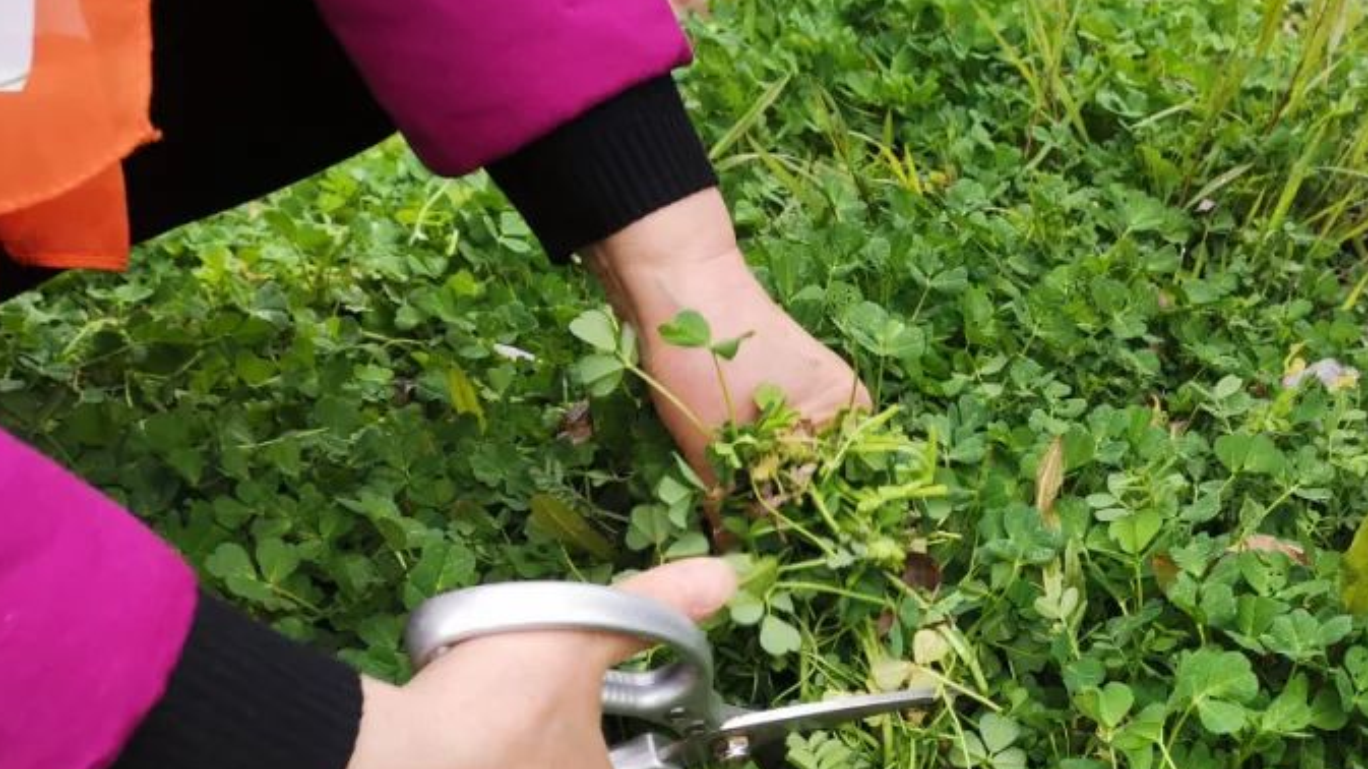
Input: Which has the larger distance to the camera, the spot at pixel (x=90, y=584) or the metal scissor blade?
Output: the metal scissor blade
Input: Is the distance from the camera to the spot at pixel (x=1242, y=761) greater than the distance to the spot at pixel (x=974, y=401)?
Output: no
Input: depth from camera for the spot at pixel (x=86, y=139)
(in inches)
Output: 19.8 in
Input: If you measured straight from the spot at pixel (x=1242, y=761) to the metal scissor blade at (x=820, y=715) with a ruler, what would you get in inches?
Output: 5.4 in
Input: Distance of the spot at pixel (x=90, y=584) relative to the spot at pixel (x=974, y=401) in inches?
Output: 13.7 in
